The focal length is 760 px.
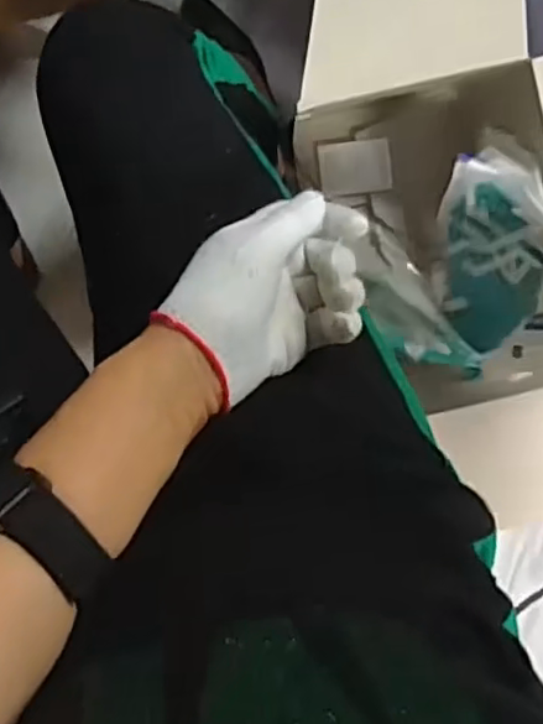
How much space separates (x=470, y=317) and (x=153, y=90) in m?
0.364

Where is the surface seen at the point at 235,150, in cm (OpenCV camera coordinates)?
(-2.2, -12.9, 45.5)

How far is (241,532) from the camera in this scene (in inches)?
14.10

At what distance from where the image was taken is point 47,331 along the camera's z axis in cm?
49.4

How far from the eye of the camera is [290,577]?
0.354 m

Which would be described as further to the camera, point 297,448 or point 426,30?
point 426,30

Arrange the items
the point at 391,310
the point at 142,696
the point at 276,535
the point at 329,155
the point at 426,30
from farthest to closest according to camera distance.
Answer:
1. the point at 329,155
2. the point at 391,310
3. the point at 426,30
4. the point at 276,535
5. the point at 142,696

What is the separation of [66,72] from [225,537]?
0.302 metres

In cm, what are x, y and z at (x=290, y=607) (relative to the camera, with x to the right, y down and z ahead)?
(0.7, 10.6, 34.9)

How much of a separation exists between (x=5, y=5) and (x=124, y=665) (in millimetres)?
550

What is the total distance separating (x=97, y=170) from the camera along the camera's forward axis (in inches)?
18.57

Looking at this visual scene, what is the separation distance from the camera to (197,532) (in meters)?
0.355

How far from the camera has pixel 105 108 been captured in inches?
18.14

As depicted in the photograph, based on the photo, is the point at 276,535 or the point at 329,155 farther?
the point at 329,155

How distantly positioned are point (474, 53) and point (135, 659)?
49.8 cm

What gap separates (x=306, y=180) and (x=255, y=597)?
505mm

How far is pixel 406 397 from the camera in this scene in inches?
18.81

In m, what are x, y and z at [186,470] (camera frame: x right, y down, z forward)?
(-0.040, 0.050, 0.363)

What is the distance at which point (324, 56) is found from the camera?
56.7 centimetres

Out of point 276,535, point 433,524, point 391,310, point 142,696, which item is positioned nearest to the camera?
point 142,696

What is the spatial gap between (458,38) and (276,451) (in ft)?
1.278

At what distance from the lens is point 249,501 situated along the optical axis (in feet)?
1.191

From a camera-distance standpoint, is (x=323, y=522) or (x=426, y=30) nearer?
(x=323, y=522)
